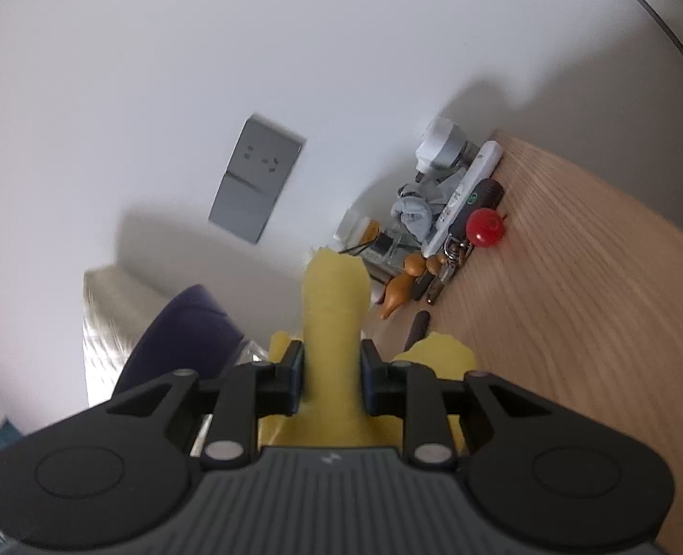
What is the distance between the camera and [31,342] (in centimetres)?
81.8

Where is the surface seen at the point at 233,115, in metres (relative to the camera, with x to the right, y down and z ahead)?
(-0.144, -0.217, 0.426)

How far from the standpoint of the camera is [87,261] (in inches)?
23.47

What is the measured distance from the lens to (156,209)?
0.516 metres

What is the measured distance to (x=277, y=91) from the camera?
1.325 ft

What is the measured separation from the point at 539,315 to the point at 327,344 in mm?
121

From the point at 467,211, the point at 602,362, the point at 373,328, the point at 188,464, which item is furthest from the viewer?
the point at 373,328

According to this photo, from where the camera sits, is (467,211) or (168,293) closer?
(467,211)

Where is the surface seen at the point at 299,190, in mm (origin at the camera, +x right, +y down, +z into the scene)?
(-56, -116, 468)

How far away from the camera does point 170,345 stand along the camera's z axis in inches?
5.53

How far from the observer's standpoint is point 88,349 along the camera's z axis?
1.862 feet

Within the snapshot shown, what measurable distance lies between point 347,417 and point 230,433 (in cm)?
4.5

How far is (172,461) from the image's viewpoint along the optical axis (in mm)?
51

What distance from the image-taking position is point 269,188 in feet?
1.539

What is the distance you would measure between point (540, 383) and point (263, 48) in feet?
1.487

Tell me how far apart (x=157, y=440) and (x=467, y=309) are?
234 millimetres

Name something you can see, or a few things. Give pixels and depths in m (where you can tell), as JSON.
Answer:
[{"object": "cloth", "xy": [337, 310], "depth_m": 0.137}, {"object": "lid", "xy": [185, 334]}]

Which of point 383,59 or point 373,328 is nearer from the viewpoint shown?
point 383,59
